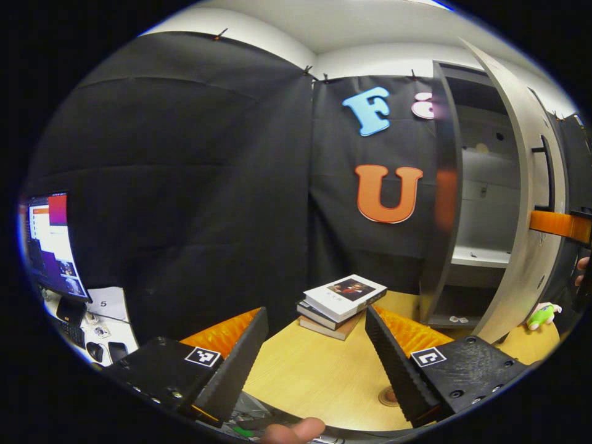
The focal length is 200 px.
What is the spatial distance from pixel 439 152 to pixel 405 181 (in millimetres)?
302

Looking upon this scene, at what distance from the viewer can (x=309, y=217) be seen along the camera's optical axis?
39.83 inches

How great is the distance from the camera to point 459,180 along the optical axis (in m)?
0.29

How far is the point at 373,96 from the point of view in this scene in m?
0.79

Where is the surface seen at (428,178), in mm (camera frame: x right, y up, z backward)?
(570, 222, -702)

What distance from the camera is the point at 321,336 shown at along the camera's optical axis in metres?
0.49

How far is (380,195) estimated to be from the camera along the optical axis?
812 mm

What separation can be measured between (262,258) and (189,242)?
33.7 centimetres

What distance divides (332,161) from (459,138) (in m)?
0.68

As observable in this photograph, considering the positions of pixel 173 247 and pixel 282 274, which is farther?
pixel 282 274

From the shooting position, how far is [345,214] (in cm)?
89.8

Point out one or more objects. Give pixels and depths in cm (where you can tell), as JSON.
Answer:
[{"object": "cabinet", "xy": [448, 203], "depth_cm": 36.4}, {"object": "door", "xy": [525, 203]}, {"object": "wooden table", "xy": [312, 382]}, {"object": "small green toy", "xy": [540, 314]}, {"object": "lit monitor", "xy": [50, 243]}]

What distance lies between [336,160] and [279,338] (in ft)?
2.89

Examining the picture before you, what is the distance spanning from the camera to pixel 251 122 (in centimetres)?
71.2

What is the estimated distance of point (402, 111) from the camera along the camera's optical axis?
73.0 centimetres

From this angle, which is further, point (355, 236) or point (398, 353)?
point (355, 236)

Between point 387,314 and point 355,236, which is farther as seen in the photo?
point 355,236

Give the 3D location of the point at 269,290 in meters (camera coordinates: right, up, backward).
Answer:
(-0.135, -0.373, -0.901)
